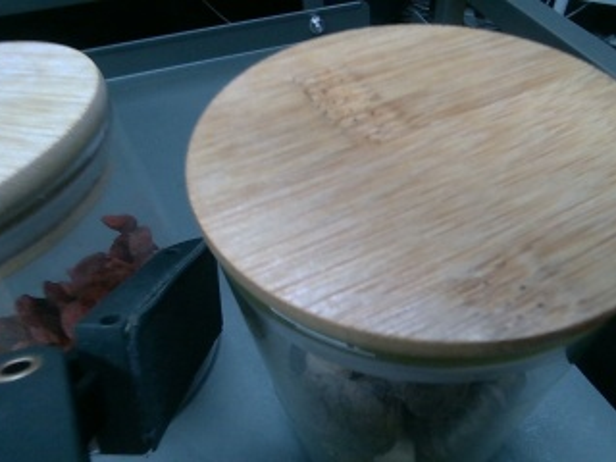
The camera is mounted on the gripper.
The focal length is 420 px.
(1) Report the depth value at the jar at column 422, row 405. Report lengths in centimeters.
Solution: 4.7 centimeters
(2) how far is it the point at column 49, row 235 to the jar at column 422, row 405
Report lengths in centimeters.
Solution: 6.5 centimeters
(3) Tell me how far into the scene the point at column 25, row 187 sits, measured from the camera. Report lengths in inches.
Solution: 2.6 inches
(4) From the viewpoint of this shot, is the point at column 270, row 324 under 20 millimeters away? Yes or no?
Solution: no
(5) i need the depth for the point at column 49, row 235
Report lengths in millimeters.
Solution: 74 millimeters
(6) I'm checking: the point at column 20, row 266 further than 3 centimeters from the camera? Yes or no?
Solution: yes
